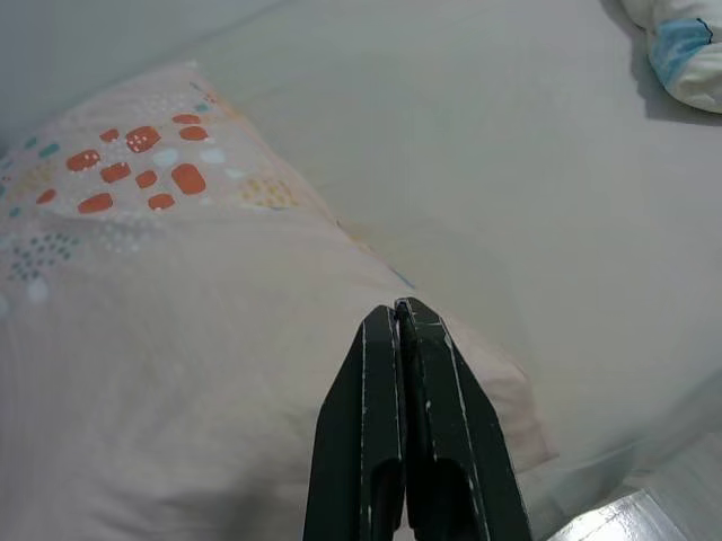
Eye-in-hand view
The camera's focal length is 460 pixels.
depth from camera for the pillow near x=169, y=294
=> 32.9 centimetres
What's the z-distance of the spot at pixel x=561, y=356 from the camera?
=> 38.6 centimetres
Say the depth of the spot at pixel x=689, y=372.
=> 36.4 centimetres
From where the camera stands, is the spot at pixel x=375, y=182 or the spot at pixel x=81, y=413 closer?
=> The spot at pixel x=81, y=413
